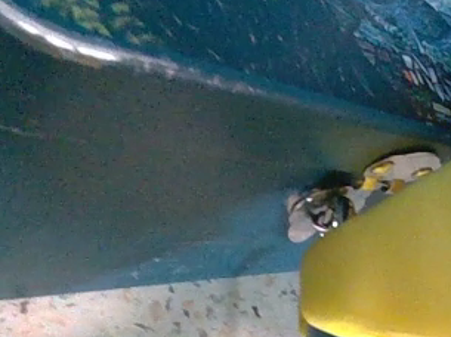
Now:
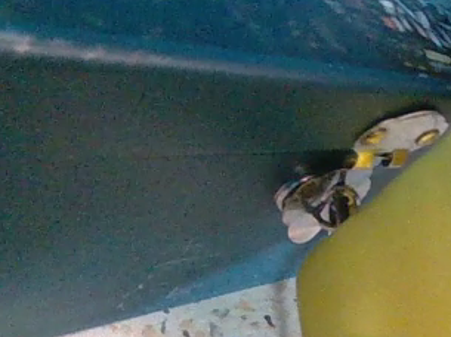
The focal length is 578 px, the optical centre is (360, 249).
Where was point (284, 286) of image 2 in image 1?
[273, 280]
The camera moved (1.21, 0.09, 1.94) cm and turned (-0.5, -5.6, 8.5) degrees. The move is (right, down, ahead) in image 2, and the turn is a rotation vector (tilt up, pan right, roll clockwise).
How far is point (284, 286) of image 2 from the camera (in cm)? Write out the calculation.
Match in image 1: (273, 280)
Lens distortion: small
Corrected for the turn = (273, 280) rotated by (0.5, 5.6, -8.5) degrees = (335, 283)
Shift in x = 335 − 284 = 51 px
Pixels from centre = 335 − 360 = -25 px
Depth = (focal length × move right − pixels from centre × move ahead) / shift = (578 × 1.21 − (-25) × 1.94) / 51 = (699.38 − (-48.5)) / 51 = 747.88 / 51 = 14.7 cm
